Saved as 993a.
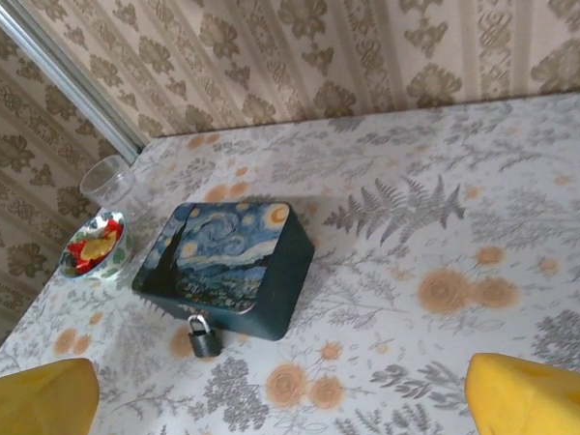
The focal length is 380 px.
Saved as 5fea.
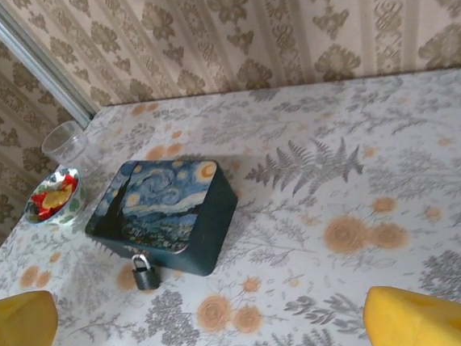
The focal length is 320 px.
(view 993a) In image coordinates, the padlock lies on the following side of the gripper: left.
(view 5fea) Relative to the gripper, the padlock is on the left.
